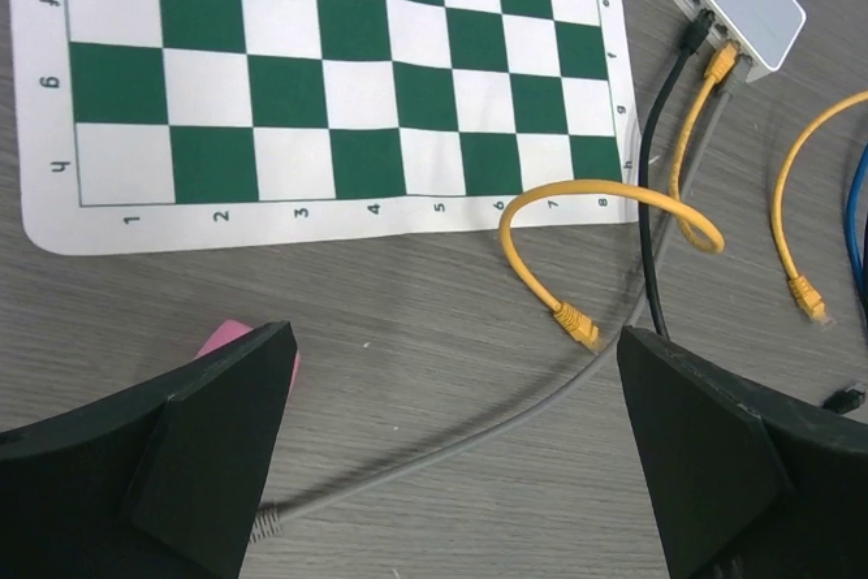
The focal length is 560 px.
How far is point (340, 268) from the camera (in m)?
0.285
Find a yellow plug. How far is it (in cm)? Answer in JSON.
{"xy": [577, 324], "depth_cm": 32.5}
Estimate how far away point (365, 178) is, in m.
0.293
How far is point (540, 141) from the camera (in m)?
0.340
